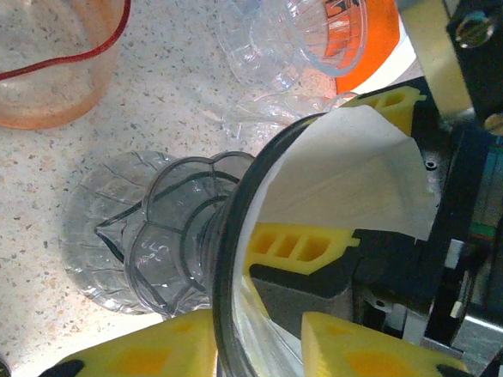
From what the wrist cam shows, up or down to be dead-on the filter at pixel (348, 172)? up
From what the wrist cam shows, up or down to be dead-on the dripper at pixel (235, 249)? up
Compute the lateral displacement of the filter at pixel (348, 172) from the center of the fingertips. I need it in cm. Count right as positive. +3.5
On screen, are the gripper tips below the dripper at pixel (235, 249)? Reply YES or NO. YES
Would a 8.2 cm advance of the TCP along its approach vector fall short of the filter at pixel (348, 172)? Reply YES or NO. NO
